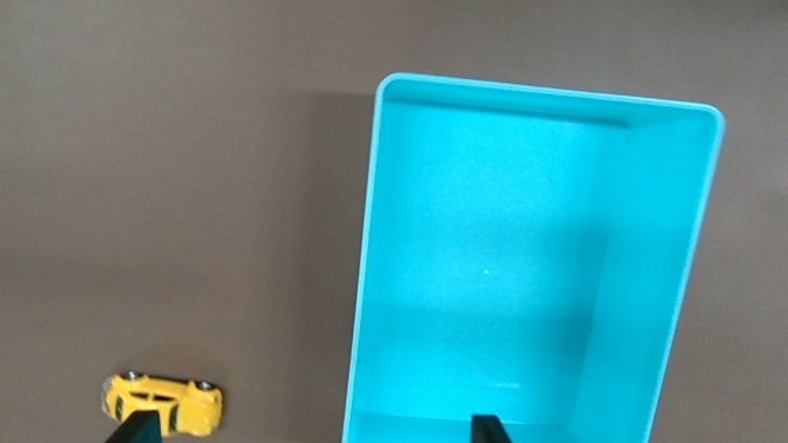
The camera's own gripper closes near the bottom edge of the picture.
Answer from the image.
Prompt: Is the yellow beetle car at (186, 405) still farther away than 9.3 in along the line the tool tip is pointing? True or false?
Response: true

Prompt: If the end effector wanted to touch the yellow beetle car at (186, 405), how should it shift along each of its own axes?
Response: Move 14.1 cm to the left, 13.4 cm down and 30.6 cm forward.

